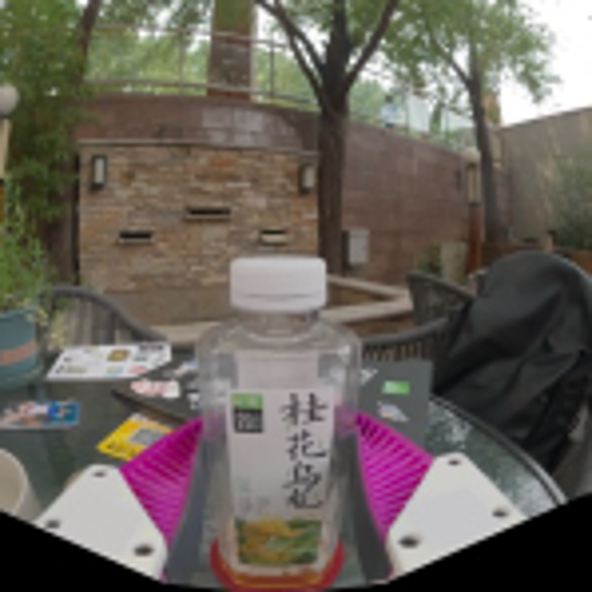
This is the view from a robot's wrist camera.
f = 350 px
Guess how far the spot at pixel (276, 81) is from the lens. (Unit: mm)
3352
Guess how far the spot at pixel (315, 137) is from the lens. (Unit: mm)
3719
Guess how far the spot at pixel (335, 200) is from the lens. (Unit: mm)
3757
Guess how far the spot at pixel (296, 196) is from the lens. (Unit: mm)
3717
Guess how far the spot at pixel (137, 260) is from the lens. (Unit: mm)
3053
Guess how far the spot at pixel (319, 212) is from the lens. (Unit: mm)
3841
